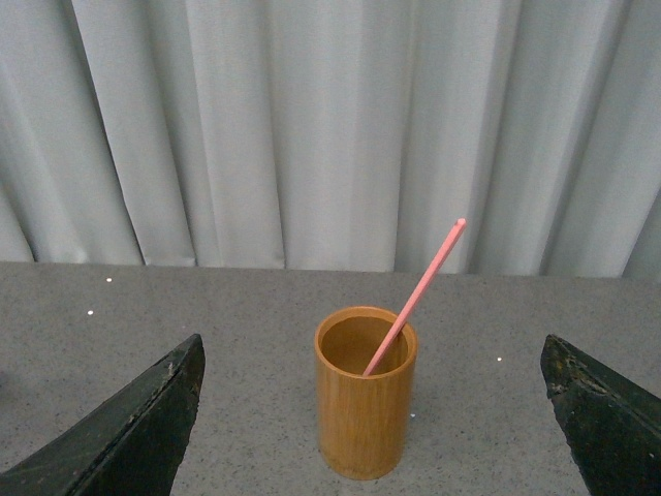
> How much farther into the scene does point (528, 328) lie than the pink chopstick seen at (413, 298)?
7.8 in
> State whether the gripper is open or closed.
The gripper is open.
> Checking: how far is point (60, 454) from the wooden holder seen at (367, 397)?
9.9 in
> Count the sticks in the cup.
One stick.
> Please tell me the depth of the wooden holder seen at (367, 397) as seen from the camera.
11.5 in
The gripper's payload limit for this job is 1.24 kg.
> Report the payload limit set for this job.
1.24 kg
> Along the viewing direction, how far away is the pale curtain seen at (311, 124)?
20.9 in
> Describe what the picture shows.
A brown cup with a pink stick leaning in it stands on a grey surface in front of a pale curtain, with two dark gripper fingers at the lower edges.
